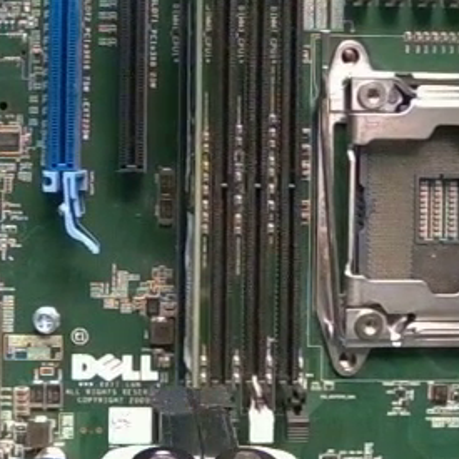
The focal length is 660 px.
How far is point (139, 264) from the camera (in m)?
0.204
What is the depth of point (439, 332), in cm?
20.0
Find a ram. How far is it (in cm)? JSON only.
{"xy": [194, 131], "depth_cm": 19.8}
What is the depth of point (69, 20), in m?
0.196
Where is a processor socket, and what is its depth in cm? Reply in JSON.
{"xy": [441, 206], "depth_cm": 20.3}
